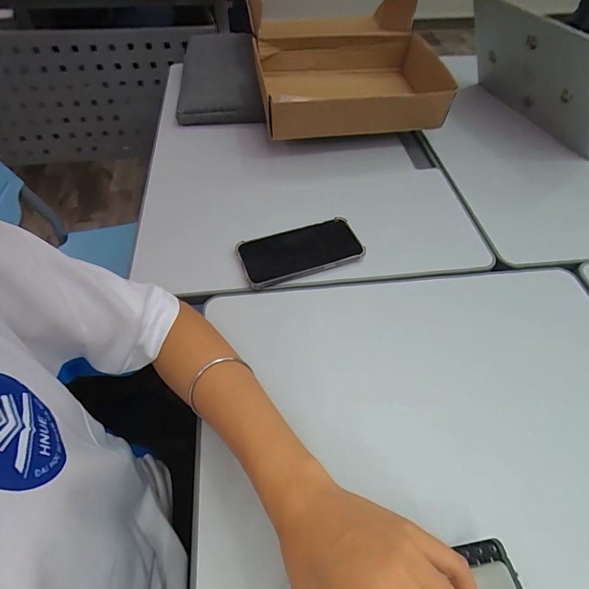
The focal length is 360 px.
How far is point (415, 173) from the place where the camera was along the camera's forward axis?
0.600 m

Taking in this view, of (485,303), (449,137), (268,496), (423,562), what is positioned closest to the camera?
(423,562)

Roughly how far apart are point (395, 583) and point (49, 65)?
125.8 centimetres

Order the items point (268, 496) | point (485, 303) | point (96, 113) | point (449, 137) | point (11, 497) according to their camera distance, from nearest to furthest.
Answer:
point (11, 497) < point (268, 496) < point (485, 303) < point (449, 137) < point (96, 113)

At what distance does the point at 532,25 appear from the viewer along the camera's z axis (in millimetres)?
635

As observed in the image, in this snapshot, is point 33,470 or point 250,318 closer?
point 33,470

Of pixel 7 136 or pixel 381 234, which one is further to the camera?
pixel 7 136

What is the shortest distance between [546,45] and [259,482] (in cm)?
81.6

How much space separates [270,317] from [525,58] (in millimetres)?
711

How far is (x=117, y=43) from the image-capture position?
916 millimetres

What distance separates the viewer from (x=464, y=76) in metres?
0.976

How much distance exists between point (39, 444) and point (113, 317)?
0.378 ft

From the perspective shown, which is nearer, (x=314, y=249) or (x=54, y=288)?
(x=54, y=288)

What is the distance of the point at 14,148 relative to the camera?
3.566 feet

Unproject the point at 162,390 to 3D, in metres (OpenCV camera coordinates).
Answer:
(-0.242, 0.177, 0.663)

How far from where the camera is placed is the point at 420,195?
23.97 inches

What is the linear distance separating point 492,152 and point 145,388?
758 mm

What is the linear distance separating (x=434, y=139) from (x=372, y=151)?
110 millimetres

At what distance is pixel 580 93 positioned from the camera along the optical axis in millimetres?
621

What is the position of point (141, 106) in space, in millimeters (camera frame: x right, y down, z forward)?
(-445, -548, 1053)

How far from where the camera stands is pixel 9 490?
0.609 ft

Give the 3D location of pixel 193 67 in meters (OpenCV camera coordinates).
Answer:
(-0.202, -0.457, 0.725)

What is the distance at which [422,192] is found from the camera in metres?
0.606
